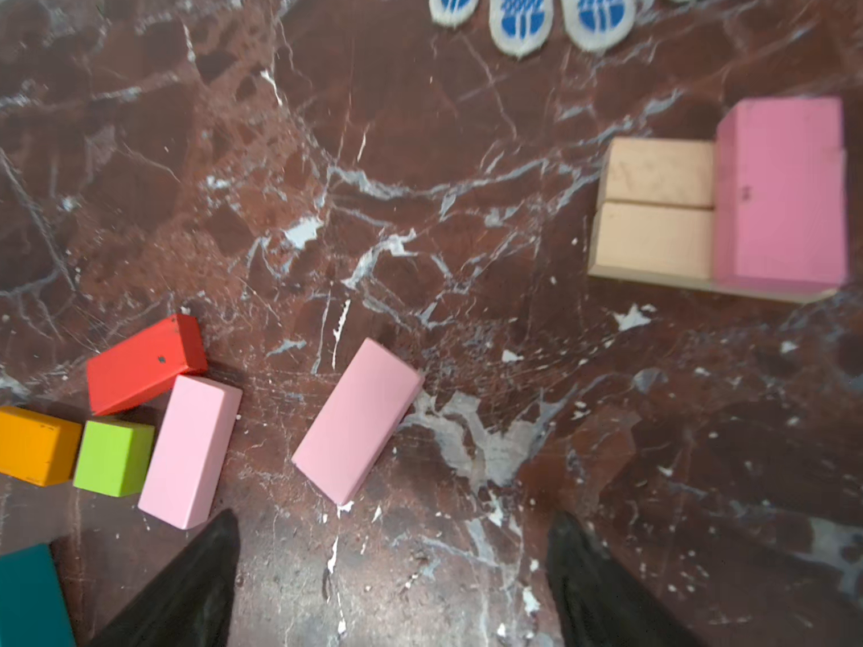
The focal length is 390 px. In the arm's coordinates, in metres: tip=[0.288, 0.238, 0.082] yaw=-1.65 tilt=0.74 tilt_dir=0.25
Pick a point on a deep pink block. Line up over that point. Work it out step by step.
Deep pink block: at (780, 155)
Where the gripper would land: (433, 475)
Gap right in the image ~ 0.124 m
Gap up in the image ~ 0.104 m
Image right, in the arm's axes = (cos(yaw), sin(yaw)) = (cos(-1.65), sin(-1.65)) = (-0.079, -0.997)
Image up, in the arm's axes = (-sin(yaw), cos(yaw)) = (0.997, -0.079)
Move = gap right * image right + gap up * image up = 0.124 * (-0.079, -0.997) + 0.104 * (0.997, -0.079) = (0.094, -0.132) m
Goal = tip + move = (0.288, 0.238) + (0.094, -0.132) = (0.382, 0.106) m
Length of the move = sqrt(0.094**2 + (-0.132)**2) = 0.162 m
Lined up before the move (within 0.02 m)? 0.162 >= 0.02, so no
